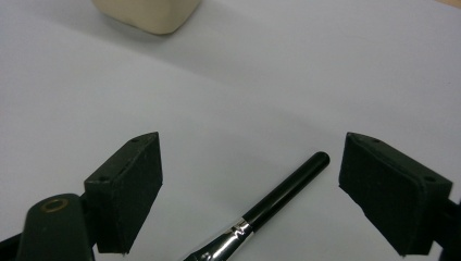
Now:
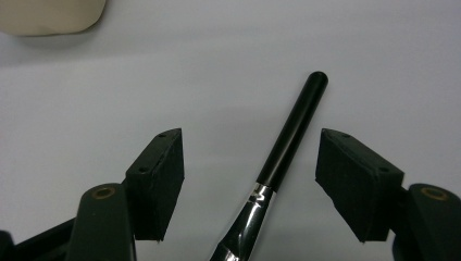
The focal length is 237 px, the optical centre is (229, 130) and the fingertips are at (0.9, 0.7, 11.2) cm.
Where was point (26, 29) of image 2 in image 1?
[115, 14]
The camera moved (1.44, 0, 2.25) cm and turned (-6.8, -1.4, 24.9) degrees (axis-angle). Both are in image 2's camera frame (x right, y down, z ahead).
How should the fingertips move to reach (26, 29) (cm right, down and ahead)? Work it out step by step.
In image 1: (115, 14)
Lens distortion: small
With the camera's turn undone = (115, 14) rotated by (6.8, 1.4, -24.9) degrees = (70, 42)
Parallax in x = 70 - 26 = 44 px
Pixels from centre = 70 - 229 = -159 px
Depth = (focal length * move right - pixels from centre * move ahead) / parallax = (237 * 1.44 - (-159) * 2.25) / 44 = (341.28 - (-357.75)) / 44 = 699.03 / 44 = 15.9 cm
Right of the camera: about -13.8 cm
Down from the camera: about -6.8 cm
Offset = (right, down, depth) - fingertips = (-13.8, -6.8, 15.9) - (0.9, 0.7, 11.2) = (-14.7, -7.5, 4.7) cm
Is that point where the fingertips would close? no
